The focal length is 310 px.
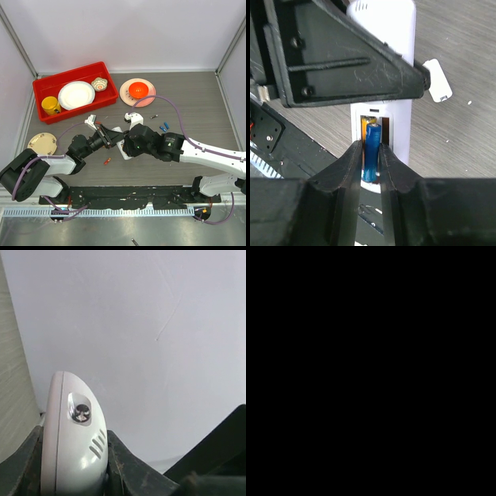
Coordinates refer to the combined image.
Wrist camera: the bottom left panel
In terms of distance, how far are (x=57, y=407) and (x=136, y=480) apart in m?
0.030

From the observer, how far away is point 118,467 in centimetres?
9.4

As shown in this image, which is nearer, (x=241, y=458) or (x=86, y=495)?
(x=86, y=495)

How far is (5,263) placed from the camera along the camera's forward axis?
0.669m

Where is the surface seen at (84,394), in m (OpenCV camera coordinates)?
(-0.012, 0.007, 0.095)

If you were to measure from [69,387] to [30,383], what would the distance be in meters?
0.634

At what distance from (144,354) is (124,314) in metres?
0.104

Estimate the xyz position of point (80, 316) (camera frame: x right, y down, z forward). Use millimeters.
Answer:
(-98, -129, 717)

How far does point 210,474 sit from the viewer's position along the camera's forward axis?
0.174m

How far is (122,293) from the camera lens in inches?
28.04

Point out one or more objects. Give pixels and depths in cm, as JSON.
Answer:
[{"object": "white remote control", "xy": [75, 427], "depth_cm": 8.4}]

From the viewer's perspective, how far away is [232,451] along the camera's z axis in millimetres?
175

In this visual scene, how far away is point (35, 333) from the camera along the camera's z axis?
28.18 inches

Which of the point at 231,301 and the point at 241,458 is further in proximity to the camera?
the point at 231,301

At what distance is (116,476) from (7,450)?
453mm

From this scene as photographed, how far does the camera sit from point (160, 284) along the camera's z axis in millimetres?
715

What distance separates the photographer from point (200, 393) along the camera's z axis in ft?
2.576

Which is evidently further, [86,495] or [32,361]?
[32,361]
